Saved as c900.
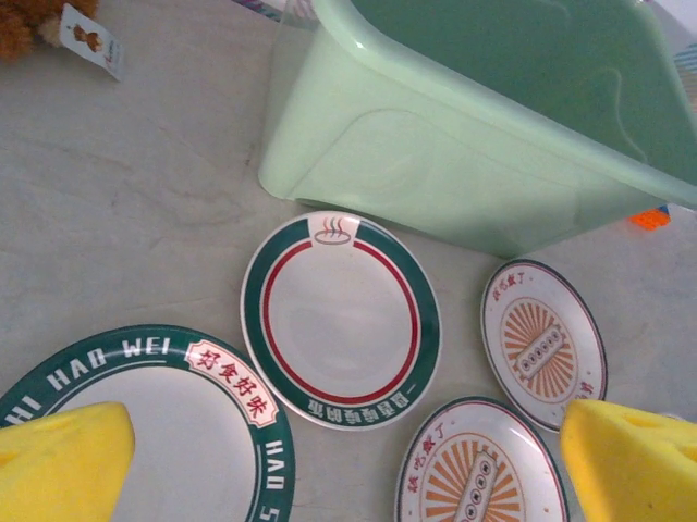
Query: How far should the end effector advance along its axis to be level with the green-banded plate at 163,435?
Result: Around 129mm forward.
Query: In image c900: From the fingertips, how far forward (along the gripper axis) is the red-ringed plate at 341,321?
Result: Something like 235mm.
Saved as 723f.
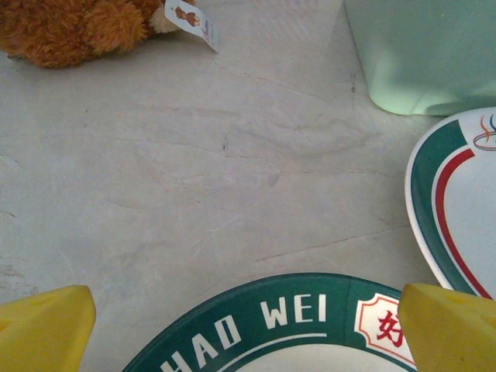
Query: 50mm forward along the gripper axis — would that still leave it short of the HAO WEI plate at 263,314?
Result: no
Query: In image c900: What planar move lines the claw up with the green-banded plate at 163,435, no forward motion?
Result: About 115mm to the left and 147mm down.
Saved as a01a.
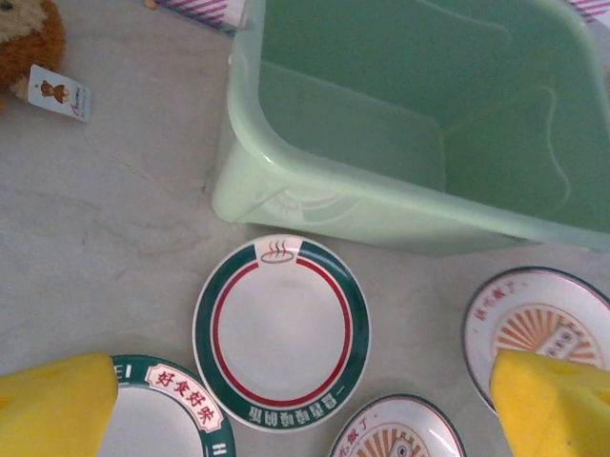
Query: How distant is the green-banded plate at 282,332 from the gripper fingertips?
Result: Roughly 284mm.
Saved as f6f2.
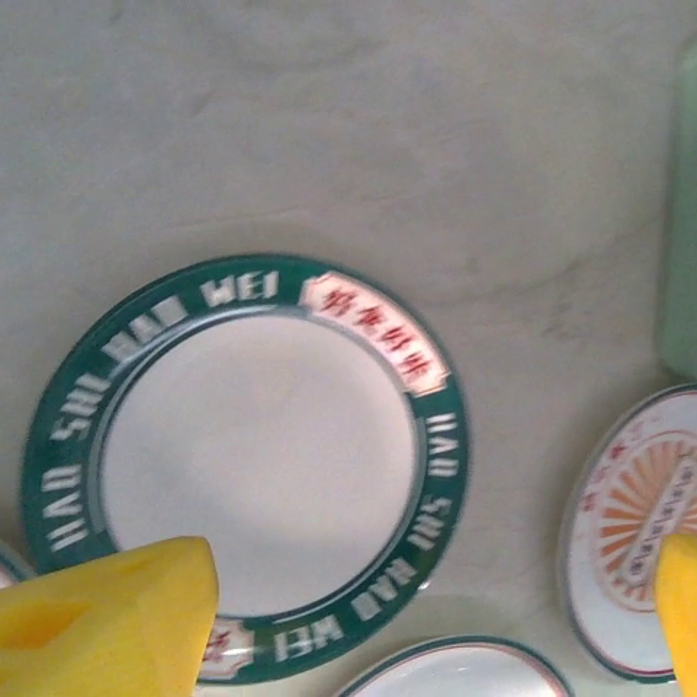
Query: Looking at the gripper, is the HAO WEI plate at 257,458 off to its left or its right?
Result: I'm going with left.
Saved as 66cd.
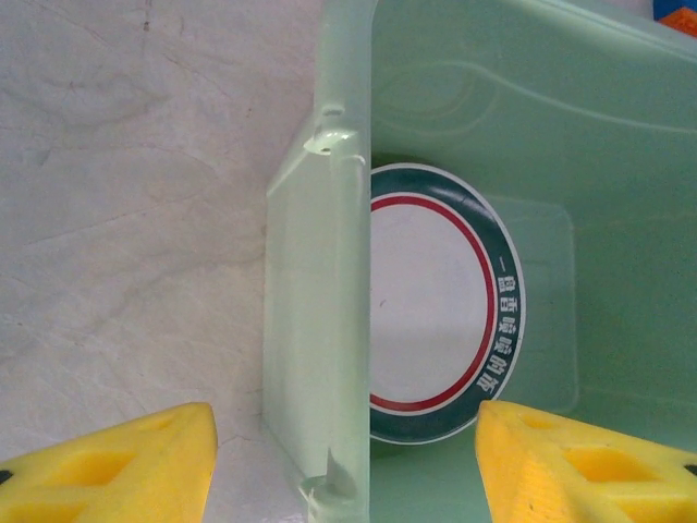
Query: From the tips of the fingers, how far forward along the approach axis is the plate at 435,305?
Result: 194mm forward.
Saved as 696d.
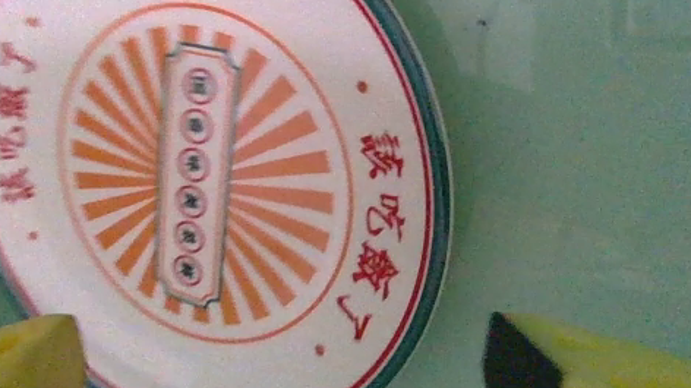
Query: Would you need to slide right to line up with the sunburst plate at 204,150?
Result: no
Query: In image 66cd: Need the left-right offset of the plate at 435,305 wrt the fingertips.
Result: Just about 67mm to the right.
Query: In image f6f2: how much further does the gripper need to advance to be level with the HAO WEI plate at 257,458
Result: Still 136mm.
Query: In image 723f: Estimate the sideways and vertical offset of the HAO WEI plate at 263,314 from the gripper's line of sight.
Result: Translate 7mm to the right and 26mm down.
